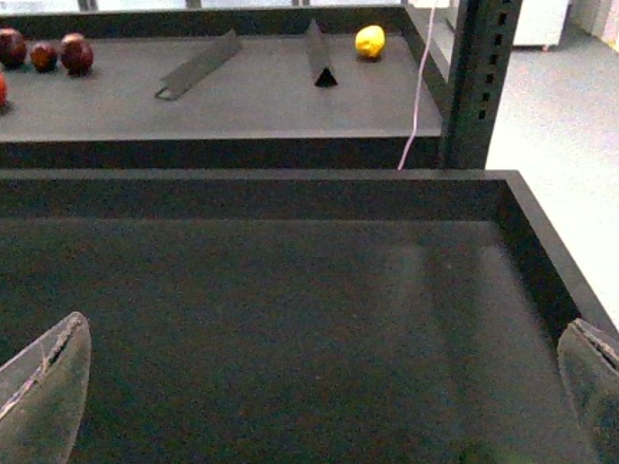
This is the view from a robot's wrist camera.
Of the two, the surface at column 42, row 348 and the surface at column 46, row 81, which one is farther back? The surface at column 46, row 81.
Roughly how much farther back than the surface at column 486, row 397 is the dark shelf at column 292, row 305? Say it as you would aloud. Ten centimetres.
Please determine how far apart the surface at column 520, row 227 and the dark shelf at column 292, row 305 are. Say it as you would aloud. Thirty centimetres.
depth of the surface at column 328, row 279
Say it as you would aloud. Seventy-one centimetres.
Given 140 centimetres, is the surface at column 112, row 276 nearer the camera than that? Yes.
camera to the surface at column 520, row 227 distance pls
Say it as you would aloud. Seventy-two centimetres.
